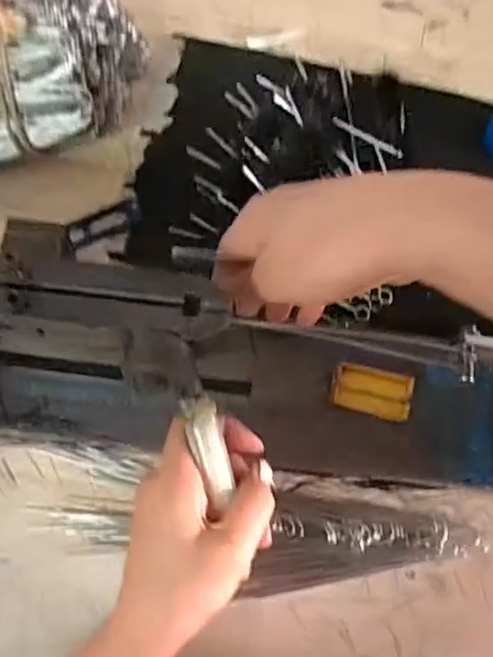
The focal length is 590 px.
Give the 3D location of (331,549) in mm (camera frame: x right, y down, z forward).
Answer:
(61, 158, 396)

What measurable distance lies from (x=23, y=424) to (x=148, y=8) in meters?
0.375

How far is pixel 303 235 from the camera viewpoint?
283 mm

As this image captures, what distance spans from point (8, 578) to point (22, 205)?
281 millimetres

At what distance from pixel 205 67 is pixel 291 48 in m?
0.072

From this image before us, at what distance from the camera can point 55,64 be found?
1.484 feet

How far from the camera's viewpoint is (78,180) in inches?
19.92

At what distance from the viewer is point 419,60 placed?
21.79 inches

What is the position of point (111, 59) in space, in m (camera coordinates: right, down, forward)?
(-0.100, -0.188, 0.505)

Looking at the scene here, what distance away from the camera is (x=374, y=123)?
0.497 m

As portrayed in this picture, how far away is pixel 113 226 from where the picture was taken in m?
0.474

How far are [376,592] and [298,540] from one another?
69 mm

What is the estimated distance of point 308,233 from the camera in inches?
11.10

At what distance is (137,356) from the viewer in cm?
29.0

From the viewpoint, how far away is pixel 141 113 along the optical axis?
515 mm

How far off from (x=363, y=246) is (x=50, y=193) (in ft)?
1.022

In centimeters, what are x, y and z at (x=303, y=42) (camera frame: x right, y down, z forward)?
(4.7, -21.9, 55.2)

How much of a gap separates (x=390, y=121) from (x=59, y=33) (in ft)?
0.788
